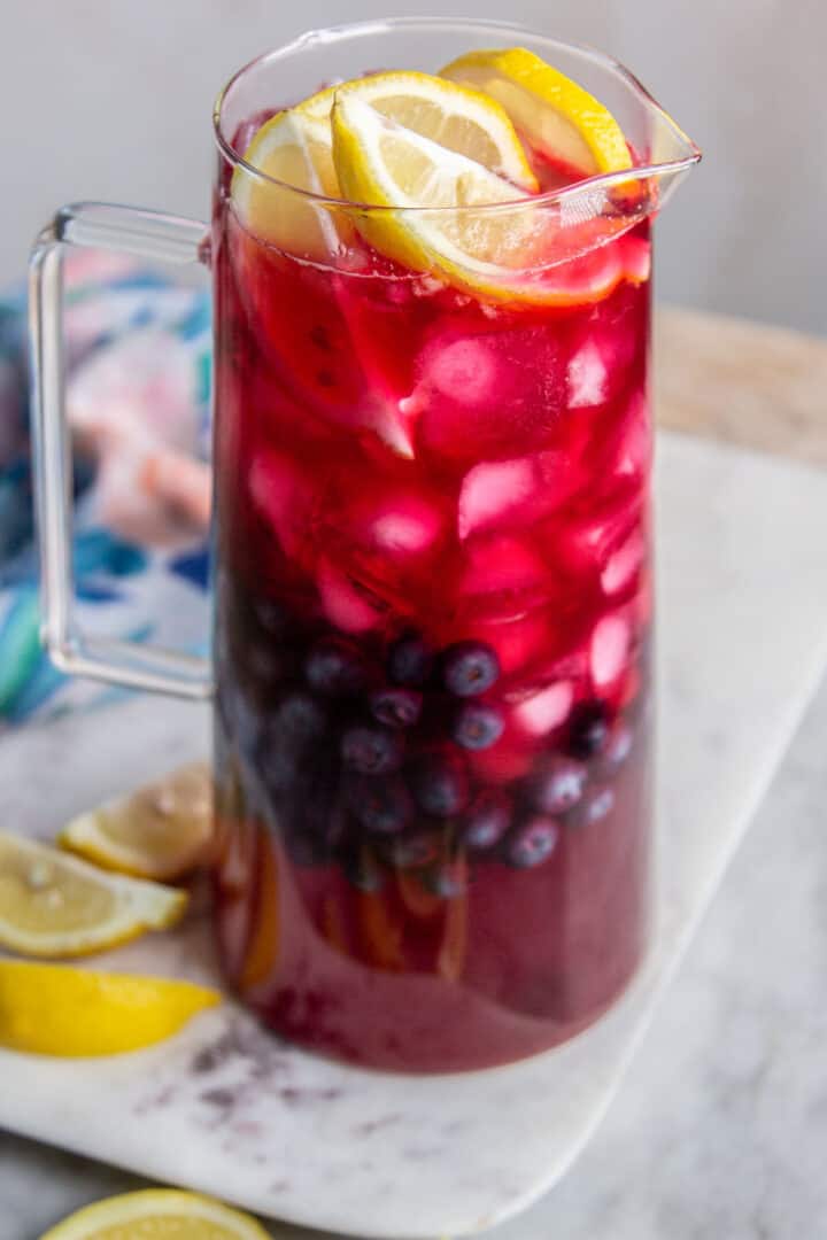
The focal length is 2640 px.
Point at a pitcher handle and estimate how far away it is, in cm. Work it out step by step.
Position in the image: (59, 444)
Edge pixels: (84, 202), (95, 679)
Size in pixels = √((95 − 84)² + (679 − 202)²) = 477 px
Real size ≈ 12.2 cm
Depth = focal length × real size ÷ size in pixels = 2640 × 12.2 ÷ 477 = 67.5 cm
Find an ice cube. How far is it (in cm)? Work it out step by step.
Position in the image: (488, 392)
Edge pixels: (420, 413), (563, 367)
Size in pixels = √((563 − 420)² + (413 − 367)²) = 150 px
Real size ≈ 3.3 cm
Depth = focal length × real size ÷ size in pixels = 2640 × 3.3 ÷ 150 = 58.1 cm
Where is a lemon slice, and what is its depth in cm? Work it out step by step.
Position in the image: (437, 118)
Edge pixels: (321, 91), (524, 150)
Size in pixels = √((524 − 321)² + (150 − 91)²) = 211 px
Real size ≈ 4.7 cm
Depth = focal length × real size ÷ size in pixels = 2640 × 4.7 ÷ 211 = 58.8 cm
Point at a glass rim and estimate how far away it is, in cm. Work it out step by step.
Position in the image: (457, 210)
Edge pixels: (216, 102), (700, 150)
Size in pixels = √((700 − 216)² + (150 − 102)²) = 486 px
Real size ≈ 11.1 cm
Depth = focal length × real size ÷ size in pixels = 2640 × 11.1 ÷ 486 = 60.3 cm
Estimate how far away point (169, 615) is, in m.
0.850
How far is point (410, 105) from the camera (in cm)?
58.3
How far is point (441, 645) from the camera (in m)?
0.609
